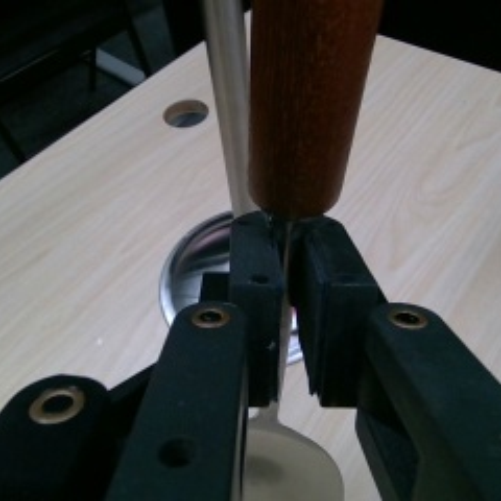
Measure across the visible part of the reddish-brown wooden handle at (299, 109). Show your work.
Physical span ≈ 1.9 cm
Endpoints: (252, 109), (359, 111)
Apparent span = √((359 − 252)² + (111 − 109)²) = 107 px
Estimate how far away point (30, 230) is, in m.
0.407
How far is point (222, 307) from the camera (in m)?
0.077
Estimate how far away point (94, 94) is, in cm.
164.7
